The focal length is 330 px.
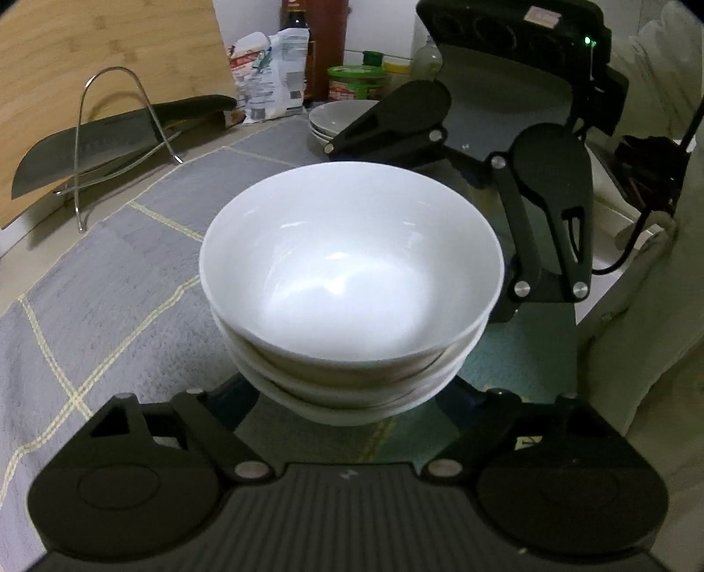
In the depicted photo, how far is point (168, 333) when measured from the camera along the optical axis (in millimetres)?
180

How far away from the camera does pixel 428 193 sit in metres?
0.13

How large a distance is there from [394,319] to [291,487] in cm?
9.5

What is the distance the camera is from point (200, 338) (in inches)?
7.11

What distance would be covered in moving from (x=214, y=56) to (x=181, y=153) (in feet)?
0.47

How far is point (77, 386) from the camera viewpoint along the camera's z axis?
0.14 metres

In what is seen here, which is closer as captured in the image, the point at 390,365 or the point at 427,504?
the point at 427,504

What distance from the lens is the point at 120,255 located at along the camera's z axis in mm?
225

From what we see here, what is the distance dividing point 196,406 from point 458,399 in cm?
8.5

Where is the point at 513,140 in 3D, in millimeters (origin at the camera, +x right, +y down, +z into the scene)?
(80, -75, 133)

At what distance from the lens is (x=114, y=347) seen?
0.551ft

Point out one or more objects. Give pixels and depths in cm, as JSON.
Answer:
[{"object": "grey mat", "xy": [132, 264], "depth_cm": 21.8}, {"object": "stacked plates", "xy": [335, 117], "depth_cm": 37.0}]

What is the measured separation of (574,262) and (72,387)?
10.86 inches

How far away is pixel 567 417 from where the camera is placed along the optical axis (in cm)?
7.3

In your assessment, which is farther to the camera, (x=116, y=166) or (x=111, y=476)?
(x=116, y=166)

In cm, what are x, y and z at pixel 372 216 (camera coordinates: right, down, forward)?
(1.2, -3.6, 14.8)

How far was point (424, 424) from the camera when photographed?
0.510 ft

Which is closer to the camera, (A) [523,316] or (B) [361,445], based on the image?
(B) [361,445]
